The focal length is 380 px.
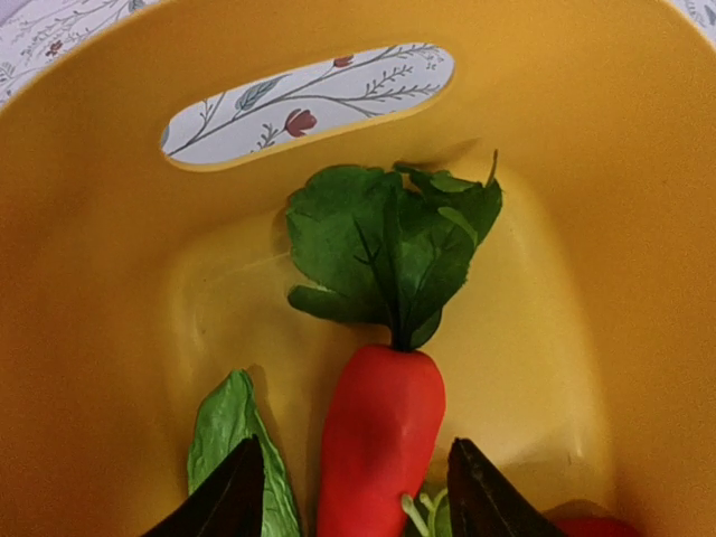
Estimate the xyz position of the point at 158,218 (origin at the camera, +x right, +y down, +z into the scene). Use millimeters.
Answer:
(-67, -15, 117)

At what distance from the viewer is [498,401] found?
0.156 m

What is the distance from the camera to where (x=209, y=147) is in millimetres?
171

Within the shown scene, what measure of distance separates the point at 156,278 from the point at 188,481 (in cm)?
8.2

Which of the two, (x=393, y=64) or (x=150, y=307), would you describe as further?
(x=393, y=64)

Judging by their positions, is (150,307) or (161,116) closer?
(161,116)

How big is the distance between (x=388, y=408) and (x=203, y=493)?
0.215 feet

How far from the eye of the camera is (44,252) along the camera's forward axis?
8.1 centimetres

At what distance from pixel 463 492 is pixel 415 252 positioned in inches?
3.04

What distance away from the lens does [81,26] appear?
18.1 cm

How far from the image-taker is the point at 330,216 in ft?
0.459

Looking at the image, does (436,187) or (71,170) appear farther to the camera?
(436,187)

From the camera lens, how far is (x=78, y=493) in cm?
7.8

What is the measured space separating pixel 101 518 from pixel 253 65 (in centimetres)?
13.6

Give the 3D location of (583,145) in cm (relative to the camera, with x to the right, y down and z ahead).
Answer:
(7.8, -4.0, 11.0)

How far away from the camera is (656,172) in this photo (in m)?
0.088

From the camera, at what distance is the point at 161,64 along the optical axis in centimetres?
6.6

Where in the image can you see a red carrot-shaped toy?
[380, 414]
